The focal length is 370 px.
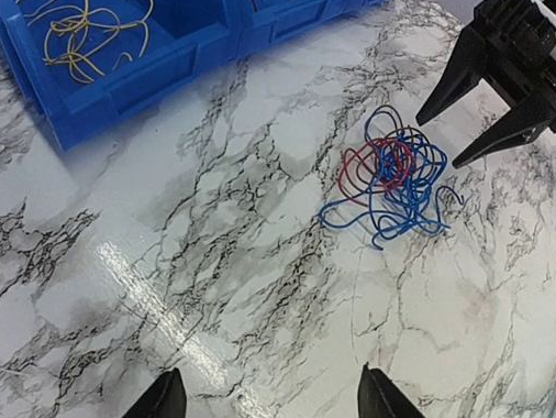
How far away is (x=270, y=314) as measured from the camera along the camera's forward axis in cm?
23.2

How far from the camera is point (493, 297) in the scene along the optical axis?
27.9 centimetres

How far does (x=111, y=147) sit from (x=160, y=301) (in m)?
0.118

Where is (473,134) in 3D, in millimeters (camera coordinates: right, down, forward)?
(211, -78, 358)

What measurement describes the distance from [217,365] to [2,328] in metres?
0.140

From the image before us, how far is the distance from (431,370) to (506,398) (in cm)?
8.8

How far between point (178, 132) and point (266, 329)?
156mm

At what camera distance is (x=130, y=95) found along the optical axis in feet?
0.731

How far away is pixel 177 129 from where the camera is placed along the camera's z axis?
0.271 m

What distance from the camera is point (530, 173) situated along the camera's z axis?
14.29 inches

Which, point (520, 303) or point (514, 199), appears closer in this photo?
point (520, 303)

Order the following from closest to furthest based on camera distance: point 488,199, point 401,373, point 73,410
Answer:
point 73,410, point 401,373, point 488,199

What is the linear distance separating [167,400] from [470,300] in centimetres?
26.9

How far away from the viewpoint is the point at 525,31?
136 mm

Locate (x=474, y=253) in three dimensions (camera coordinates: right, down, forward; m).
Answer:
(0.171, 0.040, 0.292)

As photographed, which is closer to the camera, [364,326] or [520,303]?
[364,326]

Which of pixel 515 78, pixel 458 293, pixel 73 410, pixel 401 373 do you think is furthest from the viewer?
pixel 458 293

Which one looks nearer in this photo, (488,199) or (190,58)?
(190,58)

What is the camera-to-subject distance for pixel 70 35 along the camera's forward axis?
27.4 cm

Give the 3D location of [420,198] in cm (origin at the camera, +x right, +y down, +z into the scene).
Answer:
(12.1, -0.8, 29.9)

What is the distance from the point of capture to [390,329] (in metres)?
0.246

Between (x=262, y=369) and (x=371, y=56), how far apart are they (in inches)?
12.71

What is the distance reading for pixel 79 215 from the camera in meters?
0.225
